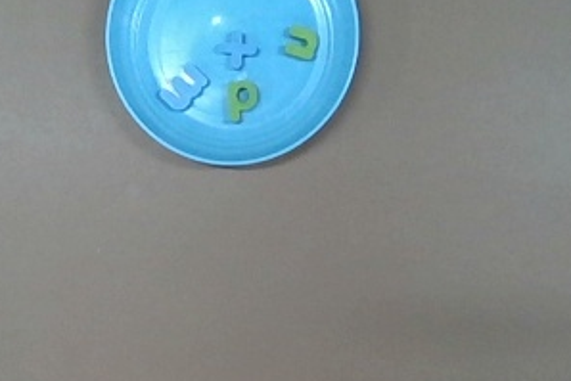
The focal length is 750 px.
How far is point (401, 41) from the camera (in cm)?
60.1
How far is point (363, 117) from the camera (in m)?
0.609
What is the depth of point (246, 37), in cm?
60.0
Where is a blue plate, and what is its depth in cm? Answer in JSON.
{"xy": [232, 14], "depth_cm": 59.9}
